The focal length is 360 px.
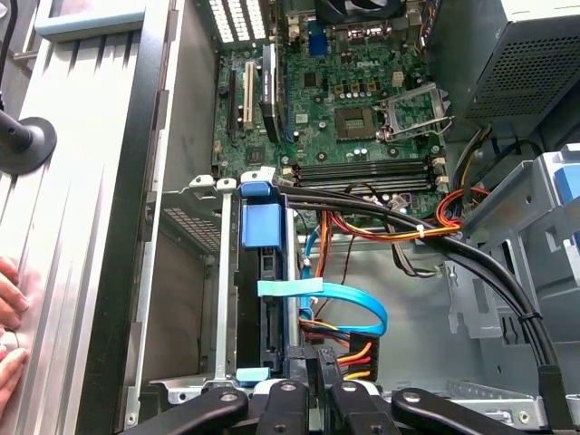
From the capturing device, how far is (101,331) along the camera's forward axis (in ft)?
0.601

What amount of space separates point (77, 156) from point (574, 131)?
0.537 metres

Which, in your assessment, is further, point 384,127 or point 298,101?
point 298,101

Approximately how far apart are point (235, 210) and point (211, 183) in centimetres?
2.2

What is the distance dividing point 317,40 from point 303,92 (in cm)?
6.8

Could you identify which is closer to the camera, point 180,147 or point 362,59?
point 180,147

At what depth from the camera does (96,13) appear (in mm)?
482

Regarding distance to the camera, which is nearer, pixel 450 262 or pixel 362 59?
pixel 450 262

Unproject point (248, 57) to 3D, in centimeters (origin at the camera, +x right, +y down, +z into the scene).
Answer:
(-5.1, -20.1, 44.0)

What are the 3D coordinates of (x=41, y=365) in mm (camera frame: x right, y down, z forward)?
(-249, 145, 355)

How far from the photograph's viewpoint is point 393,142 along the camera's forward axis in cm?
38.0

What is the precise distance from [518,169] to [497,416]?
0.144 m

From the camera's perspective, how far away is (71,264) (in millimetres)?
389

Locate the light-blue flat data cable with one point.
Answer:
(343, 293)

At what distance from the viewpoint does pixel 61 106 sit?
1.538 ft

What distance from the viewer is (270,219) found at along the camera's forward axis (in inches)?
8.43

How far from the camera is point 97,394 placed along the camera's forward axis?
173mm

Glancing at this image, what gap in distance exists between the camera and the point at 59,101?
472mm
